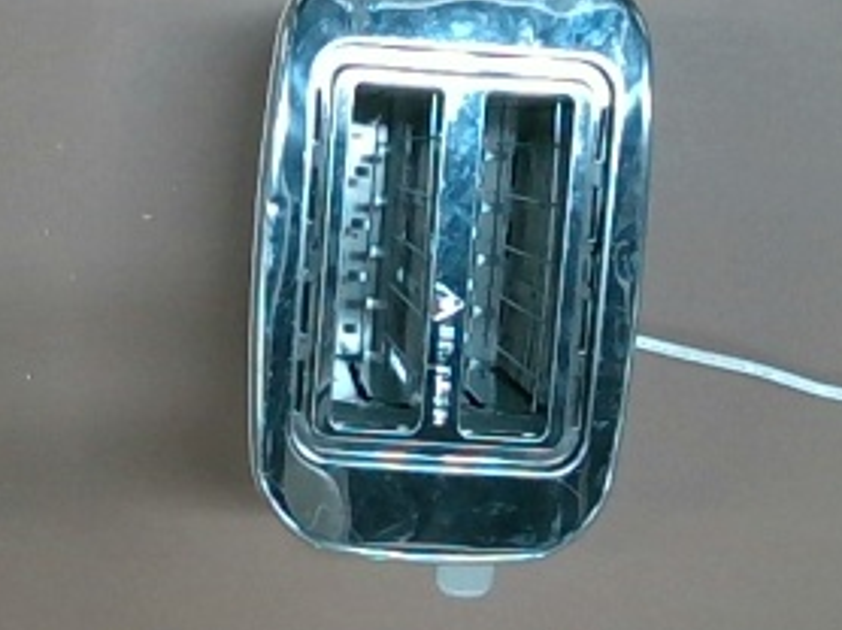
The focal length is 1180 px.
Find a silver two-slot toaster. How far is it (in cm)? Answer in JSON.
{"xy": [455, 110], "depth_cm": 46.2}
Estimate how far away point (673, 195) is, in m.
0.65
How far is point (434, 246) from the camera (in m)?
0.47
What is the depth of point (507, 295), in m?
0.56
